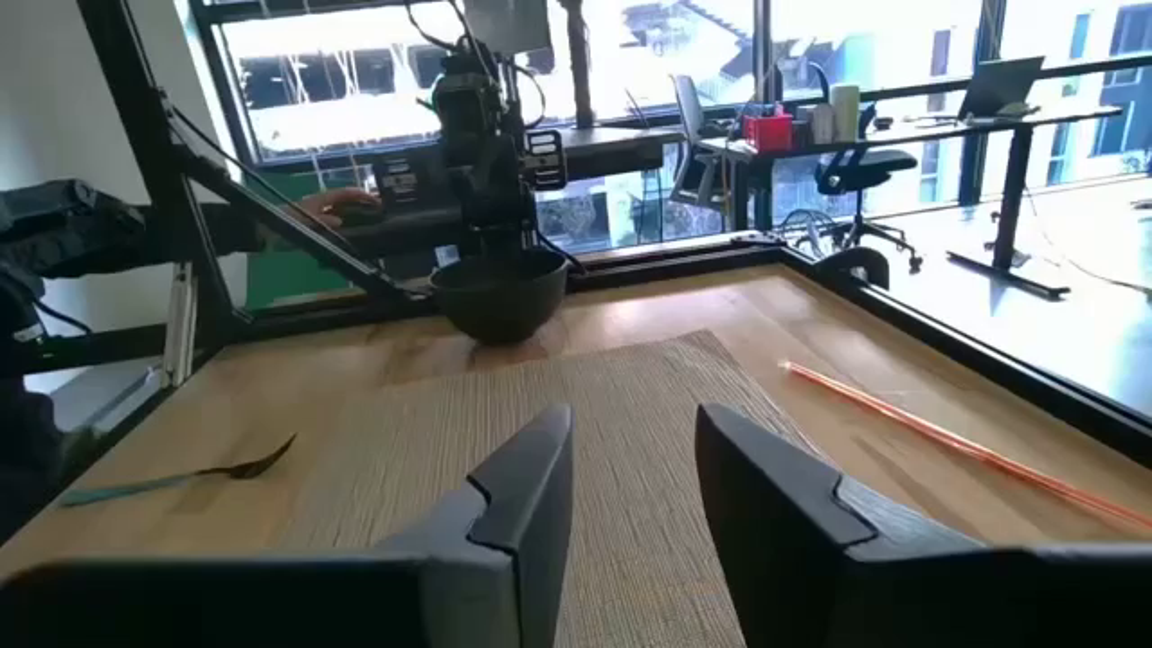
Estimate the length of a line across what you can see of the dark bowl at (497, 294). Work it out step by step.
Real size ≈ 13.0 cm
Edge pixels: (439, 307), (564, 291)
Apparent size = √((564 - 439)² + (307 - 291)²) = 126 px
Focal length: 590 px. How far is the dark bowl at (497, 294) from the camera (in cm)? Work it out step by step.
Distance = focal length · real size / apparent size = 590 · 13.0 / 126 = 60.9 cm
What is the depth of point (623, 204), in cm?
323.9
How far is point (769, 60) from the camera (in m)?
3.243
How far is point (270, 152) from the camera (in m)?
3.066
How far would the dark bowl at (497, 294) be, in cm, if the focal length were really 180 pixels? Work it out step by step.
Distance = focal length · real size / apparent size = 180 · 13.0 / 126 = 18.6 cm
